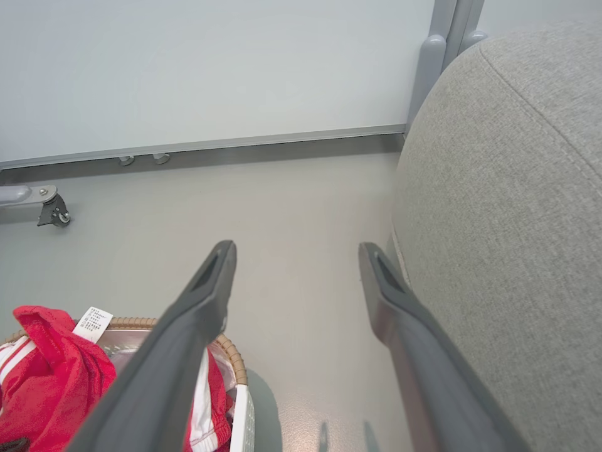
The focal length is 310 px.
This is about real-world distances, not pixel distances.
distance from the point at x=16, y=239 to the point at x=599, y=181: 86.9 centimetres
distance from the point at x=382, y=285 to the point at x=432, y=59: 54.3 centimetres
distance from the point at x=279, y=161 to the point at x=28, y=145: 54.2 centimetres
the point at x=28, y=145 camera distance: 61.7 centimetres
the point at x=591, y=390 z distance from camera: 13.1 centimetres
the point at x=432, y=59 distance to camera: 50.6 centimetres
